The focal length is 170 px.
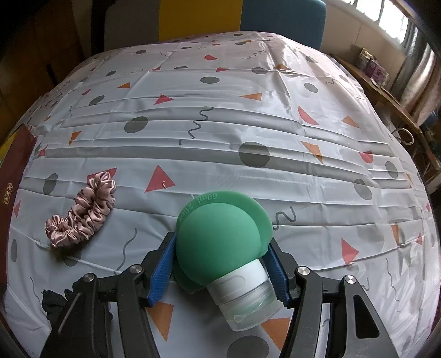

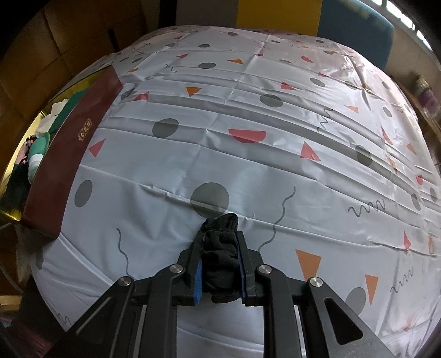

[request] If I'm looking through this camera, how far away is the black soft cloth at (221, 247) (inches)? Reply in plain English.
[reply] The distance between the lens and the black soft cloth at (221, 247) is 3.9in.
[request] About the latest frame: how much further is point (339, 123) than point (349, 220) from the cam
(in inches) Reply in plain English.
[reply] How much farther point (339, 123) is than point (349, 220) from the camera: 2.0in.
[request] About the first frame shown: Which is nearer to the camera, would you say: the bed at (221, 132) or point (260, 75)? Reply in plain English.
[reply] Looking at the bed at (221, 132) and point (260, 75), the camera sits closer to the bed at (221, 132).
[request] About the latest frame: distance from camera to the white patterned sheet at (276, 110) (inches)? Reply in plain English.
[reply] The white patterned sheet at (276, 110) lies at roughly 7.1in from the camera.
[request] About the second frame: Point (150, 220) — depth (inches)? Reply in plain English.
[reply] Looking through the camera, point (150, 220) is about 5.0in away.
